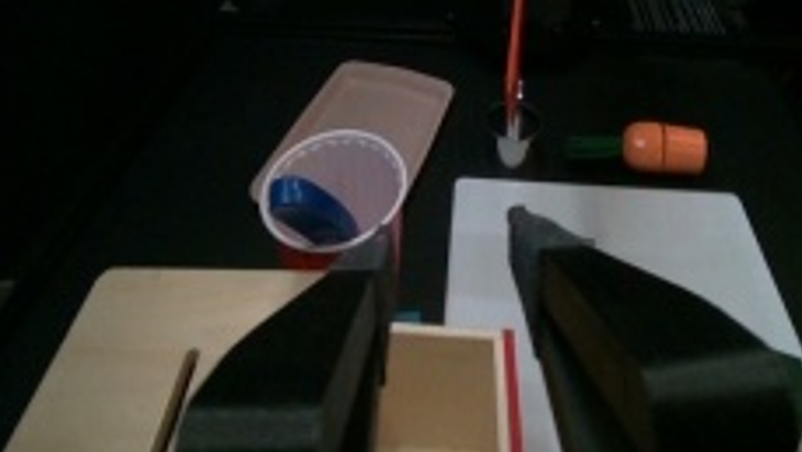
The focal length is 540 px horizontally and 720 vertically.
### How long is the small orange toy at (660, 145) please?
Approximately 0.080 metres

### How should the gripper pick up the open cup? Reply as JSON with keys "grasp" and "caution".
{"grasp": "pinch the rim or close gently around the sides", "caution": "keep it upright so the blue item inside doesn't fall out"}

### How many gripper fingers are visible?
Two fingers

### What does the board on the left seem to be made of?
It seems to be made of light-coloured wood.

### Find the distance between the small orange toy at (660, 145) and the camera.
Approximately 0.532 metres

